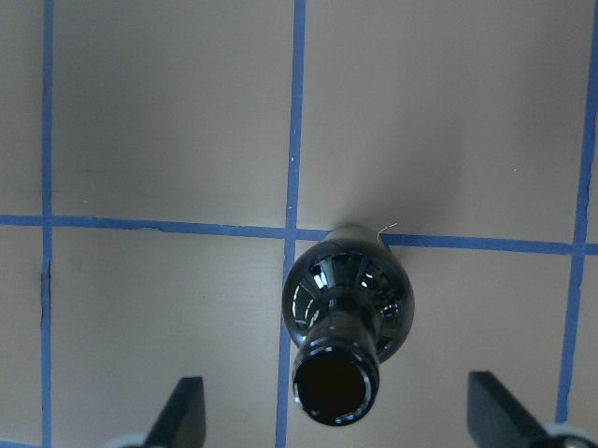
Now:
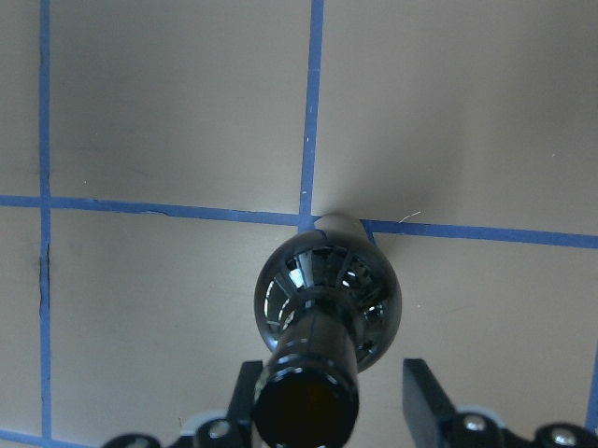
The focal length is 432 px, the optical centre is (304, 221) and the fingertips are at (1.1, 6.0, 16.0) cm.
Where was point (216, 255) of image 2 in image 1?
[208, 267]
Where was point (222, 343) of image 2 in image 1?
[215, 350]
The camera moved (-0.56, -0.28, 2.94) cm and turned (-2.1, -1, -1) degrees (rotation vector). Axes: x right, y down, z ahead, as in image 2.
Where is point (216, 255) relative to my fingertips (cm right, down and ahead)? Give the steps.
Same point in image 1: (208, 267)
Lens distortion: small
Without the rotation = (208, 267) rotated by (2.1, 1, 1) degrees = (216, 249)
Disparity in y = 249 - 255 = -6 px, too small to triangulate
Depth ≈ 37.6 cm
Right of the camera = (x - centre x) · depth / focal length = (216 - 304) · 37.6 / 432 = -7.7 cm
Down from the camera = (y - centre y) · depth / focal length = (255 - 221) · 37.6 / 432 = 3.0 cm
From the fingertips = (right, down, depth) - fingertips = (-7.7, 3.0, 37.6) - (1.1, 6.0, 16.0) = (-8.8, -3.0, 21.6) cm
Between the fingers? no
